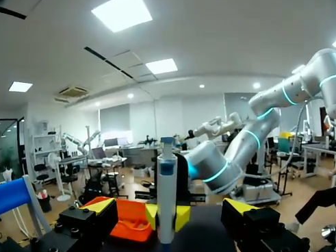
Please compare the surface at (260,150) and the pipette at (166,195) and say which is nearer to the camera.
The pipette at (166,195).
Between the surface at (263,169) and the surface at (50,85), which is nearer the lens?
The surface at (263,169).
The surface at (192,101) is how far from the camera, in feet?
~17.2 ft.
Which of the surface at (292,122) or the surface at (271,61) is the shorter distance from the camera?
The surface at (271,61).
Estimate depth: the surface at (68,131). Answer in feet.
~15.1 ft.
